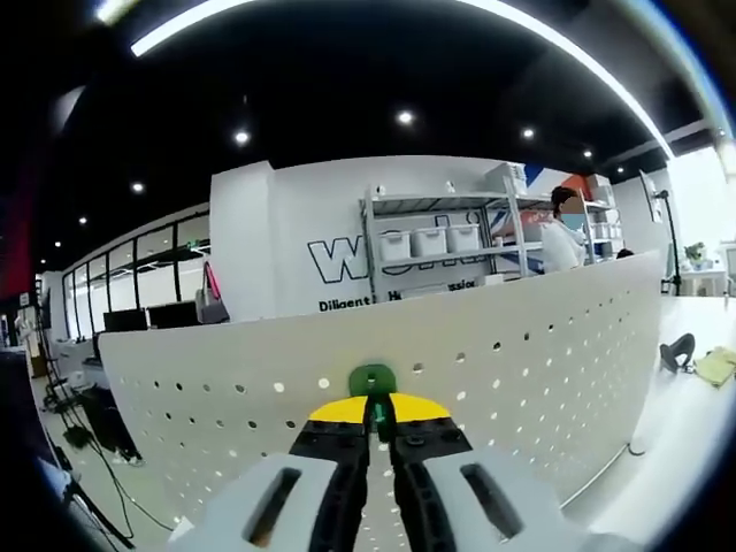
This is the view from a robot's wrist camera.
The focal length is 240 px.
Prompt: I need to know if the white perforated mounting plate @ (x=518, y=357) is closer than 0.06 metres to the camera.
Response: No

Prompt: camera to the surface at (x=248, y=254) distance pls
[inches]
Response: I'd estimate 86.1 inches.

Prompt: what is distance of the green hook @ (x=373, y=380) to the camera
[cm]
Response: Roughly 12.1 centimetres.

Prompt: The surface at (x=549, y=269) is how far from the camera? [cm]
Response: Somewhere near 118.2 centimetres.

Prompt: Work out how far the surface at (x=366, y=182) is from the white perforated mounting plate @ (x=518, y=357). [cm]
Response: Approximately 272.0 centimetres.

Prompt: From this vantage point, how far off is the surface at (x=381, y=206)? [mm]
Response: Approximately 2164 millimetres.

